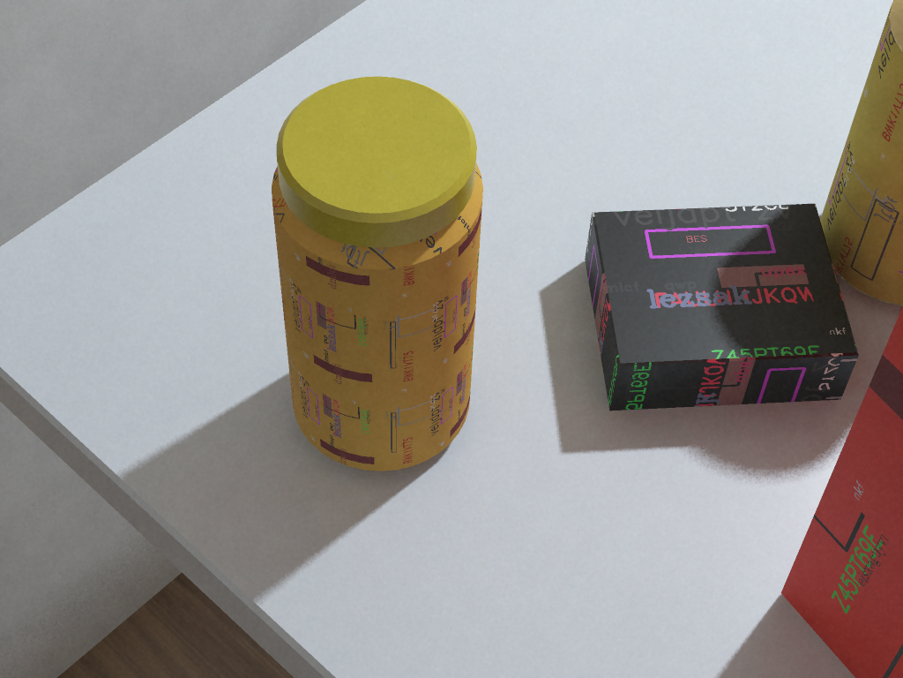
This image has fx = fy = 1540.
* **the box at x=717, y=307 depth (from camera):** 56.8 cm
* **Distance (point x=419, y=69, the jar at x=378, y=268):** 24.3 cm
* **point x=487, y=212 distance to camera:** 63.3 cm
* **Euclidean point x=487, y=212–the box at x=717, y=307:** 11.3 cm
